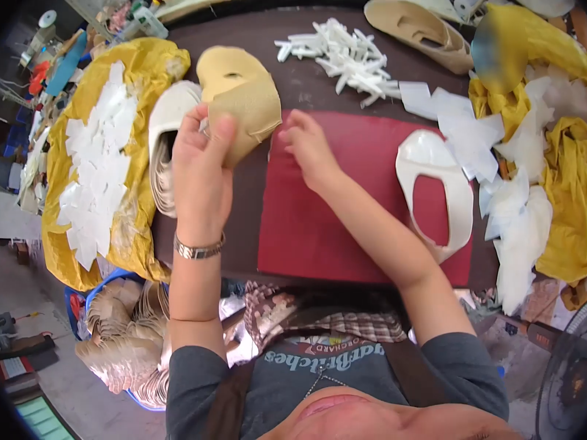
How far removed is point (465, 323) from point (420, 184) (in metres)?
0.249

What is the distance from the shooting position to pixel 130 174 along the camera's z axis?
399 millimetres

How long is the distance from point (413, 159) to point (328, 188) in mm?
188

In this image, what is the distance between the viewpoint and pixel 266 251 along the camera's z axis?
387 millimetres

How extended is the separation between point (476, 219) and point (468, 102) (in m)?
0.246

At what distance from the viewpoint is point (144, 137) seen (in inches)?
16.40

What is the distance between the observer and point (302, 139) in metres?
0.287

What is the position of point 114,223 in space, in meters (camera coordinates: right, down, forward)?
(-0.389, 0.009, 0.378)

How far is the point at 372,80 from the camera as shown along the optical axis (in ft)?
1.125

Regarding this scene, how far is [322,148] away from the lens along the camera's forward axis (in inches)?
11.25

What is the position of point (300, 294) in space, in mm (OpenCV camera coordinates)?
(14, 159, 461)

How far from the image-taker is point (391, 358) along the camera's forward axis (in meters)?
0.207

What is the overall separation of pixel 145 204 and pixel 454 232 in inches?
23.88

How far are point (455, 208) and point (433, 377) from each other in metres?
0.296

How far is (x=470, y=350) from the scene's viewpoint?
156 millimetres

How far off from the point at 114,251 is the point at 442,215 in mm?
693

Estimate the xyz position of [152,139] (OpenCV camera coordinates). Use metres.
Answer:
(-0.287, -0.160, 0.372)

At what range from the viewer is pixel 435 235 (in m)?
0.343
